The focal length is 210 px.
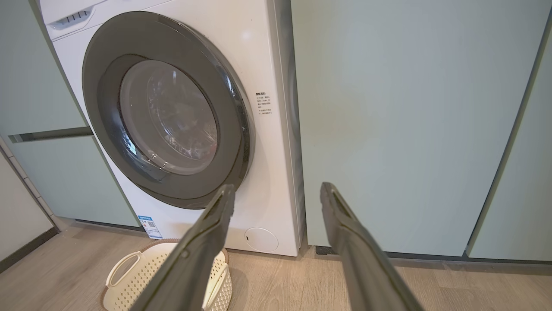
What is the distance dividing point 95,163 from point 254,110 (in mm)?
637

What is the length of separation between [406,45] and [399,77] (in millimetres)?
56

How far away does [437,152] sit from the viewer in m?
0.440

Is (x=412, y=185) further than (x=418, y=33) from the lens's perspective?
Yes

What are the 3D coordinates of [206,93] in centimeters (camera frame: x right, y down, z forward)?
(-15.3, -14.0, 47.7)

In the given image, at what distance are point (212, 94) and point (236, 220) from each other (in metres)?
0.397

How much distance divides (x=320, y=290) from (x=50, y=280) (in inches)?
39.96

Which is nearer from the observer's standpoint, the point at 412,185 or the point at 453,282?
the point at 412,185

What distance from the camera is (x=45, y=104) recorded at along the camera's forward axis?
2.122 feet

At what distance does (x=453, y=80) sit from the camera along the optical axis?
0.376 meters

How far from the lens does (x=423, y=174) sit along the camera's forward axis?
46.8 centimetres

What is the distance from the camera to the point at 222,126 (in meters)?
0.498

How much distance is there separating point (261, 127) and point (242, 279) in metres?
0.493

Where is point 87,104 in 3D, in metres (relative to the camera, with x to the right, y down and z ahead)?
(-0.515, -0.139, 0.565)

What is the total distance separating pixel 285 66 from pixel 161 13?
28.5cm

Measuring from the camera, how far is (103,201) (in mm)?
816

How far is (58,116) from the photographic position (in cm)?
65.8

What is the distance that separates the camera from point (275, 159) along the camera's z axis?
52.9cm

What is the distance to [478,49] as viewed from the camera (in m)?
0.347

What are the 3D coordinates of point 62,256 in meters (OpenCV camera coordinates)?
(-0.923, 0.445, 0.869)

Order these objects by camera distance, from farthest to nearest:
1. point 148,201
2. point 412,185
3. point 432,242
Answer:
point 148,201 > point 432,242 > point 412,185

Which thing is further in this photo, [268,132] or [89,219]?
[89,219]

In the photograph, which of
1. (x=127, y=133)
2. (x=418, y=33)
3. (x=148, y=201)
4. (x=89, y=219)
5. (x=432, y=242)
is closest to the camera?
(x=418, y=33)
